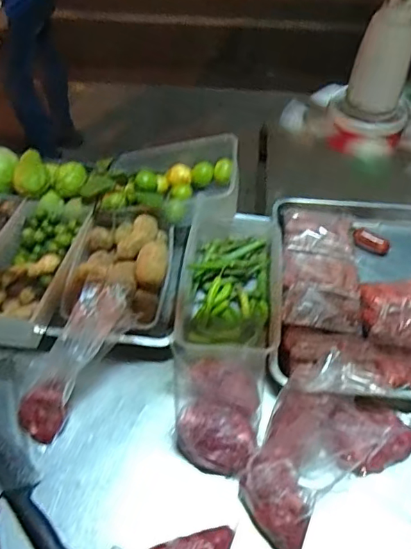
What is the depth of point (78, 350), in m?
0.685
